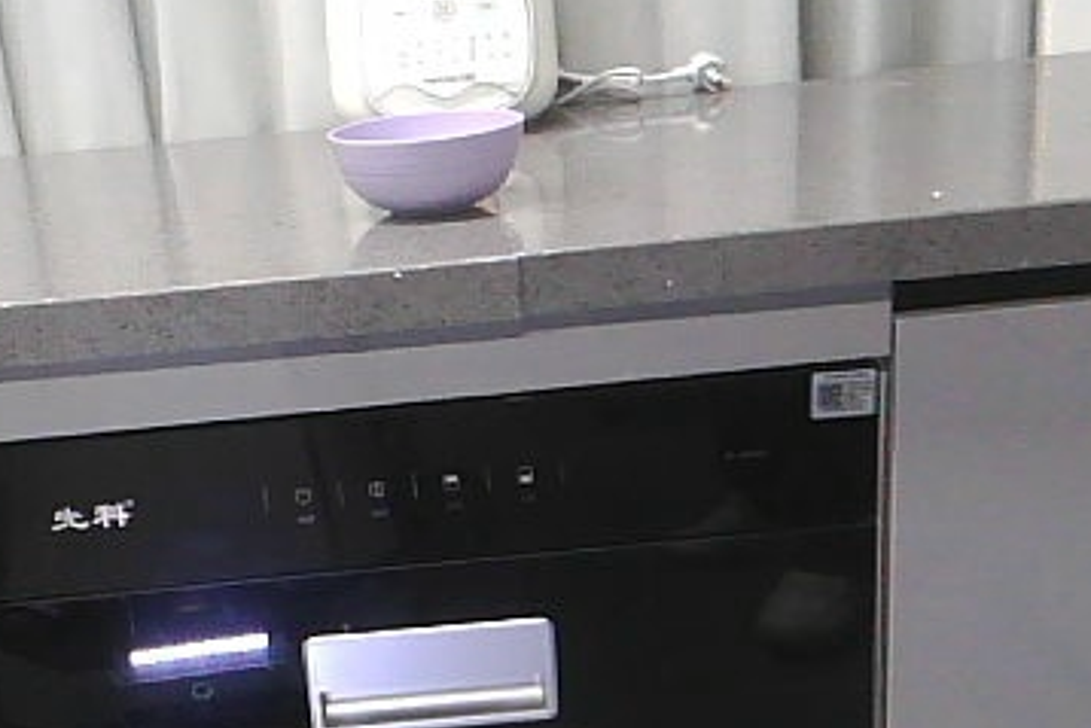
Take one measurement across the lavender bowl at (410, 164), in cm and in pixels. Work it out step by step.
True size ≈ 11.6 cm
Endpoints: (339, 164), (513, 164)
Apparent size = 513 - 339 = 174 px
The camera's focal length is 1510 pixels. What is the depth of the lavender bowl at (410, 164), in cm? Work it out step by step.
Depth = focal length · true size / apparent size = 1510 · 11.6 / 174 = 100.7 cm
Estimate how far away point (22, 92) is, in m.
1.524
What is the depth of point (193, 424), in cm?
94.8
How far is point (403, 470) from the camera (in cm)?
96.2
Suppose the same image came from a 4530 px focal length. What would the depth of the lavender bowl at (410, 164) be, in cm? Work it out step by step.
Depth = focal length · true size / apparent size = 4530 · 11.6 / 174 = 302.0 cm
